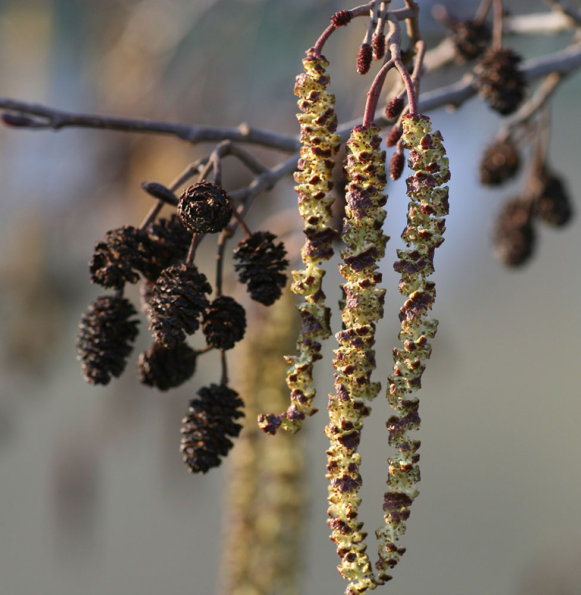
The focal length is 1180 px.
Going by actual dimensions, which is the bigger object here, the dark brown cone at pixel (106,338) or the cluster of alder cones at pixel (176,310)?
the cluster of alder cones

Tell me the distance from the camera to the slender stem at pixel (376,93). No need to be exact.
roughly 0.19 m

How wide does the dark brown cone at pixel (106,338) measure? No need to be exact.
roughly 0.01 m

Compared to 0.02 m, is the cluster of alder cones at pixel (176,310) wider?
yes

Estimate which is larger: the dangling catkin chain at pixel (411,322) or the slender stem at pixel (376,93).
the dangling catkin chain

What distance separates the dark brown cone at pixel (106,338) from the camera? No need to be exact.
roughly 0.23 m

